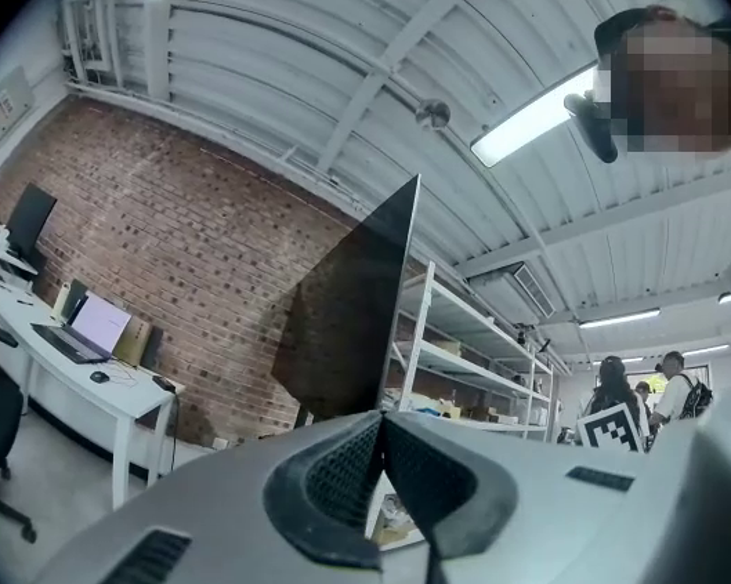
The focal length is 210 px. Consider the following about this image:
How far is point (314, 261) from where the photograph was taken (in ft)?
5.50

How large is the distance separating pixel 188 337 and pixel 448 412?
5.921 ft

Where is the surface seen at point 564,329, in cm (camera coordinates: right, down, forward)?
(358.7, 60.0, 280.9)

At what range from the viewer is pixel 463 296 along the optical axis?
250.9 cm

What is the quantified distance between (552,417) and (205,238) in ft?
18.39

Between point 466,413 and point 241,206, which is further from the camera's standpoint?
point 466,413

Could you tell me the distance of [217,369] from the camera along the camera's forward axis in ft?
3.79

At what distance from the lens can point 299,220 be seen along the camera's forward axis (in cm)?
169.8

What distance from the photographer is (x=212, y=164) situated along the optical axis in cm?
141.4

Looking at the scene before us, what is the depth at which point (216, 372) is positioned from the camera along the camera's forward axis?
45.11 inches

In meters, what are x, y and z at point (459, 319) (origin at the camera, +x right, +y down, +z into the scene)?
(0.807, 0.230, 1.675)

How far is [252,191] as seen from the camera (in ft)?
5.08

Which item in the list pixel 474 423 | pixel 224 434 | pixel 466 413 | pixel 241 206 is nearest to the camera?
pixel 224 434

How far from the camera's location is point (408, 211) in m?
0.53

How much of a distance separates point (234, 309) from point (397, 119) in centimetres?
182.8

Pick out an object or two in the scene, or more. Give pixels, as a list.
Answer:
- screen (348, 307)

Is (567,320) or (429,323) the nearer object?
(429,323)

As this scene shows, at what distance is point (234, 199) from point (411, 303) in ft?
5.48
